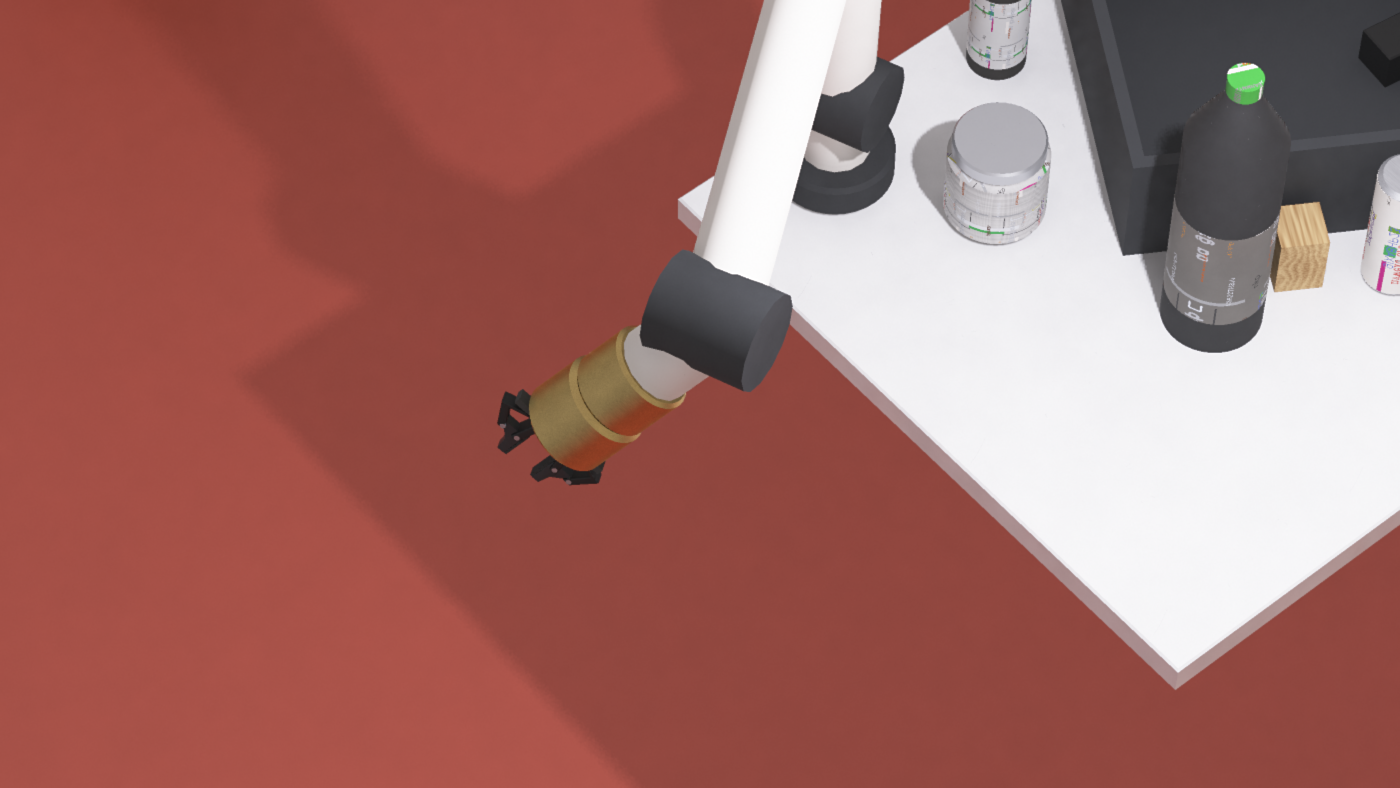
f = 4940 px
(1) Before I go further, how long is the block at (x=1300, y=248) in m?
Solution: Looks like 0.08 metres.
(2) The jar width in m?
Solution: My estimate is 0.09 metres.
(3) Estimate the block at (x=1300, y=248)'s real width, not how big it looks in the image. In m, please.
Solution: 0.05 metres, roughly.
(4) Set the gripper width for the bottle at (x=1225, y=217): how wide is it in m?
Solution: About 0.09 metres.
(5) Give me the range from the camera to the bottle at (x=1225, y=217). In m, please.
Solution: I'd say 4.03 metres.
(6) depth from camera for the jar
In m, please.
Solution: Approximately 4.17 metres.
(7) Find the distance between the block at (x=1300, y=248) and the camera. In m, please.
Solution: That's 4.17 metres.
